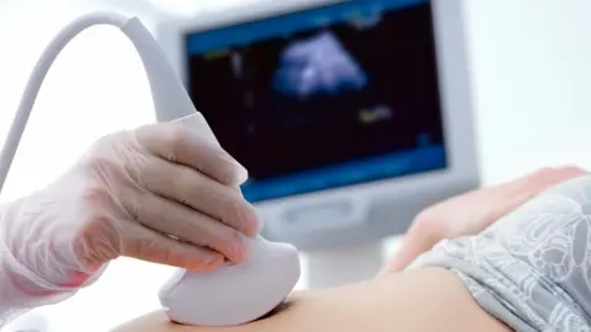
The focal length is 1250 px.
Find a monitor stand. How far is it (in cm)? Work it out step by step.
Position in the image: (344, 264)
Edge pixels: (308, 273), (384, 255)
Apparent size = √((384 − 308)² + (273 − 255)²) = 78 px
True size ≈ 9.0 cm
Depth = focal length × true size / apparent size = 1250 × 9.0 / 78 = 144.2 cm
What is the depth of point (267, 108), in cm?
145.5
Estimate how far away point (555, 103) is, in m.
1.495
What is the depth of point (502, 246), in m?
0.953
